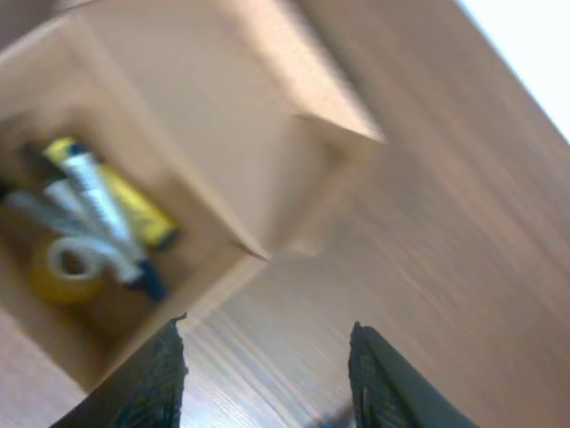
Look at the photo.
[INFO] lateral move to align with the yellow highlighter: left 0.093 m
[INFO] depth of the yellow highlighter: 0.352 m
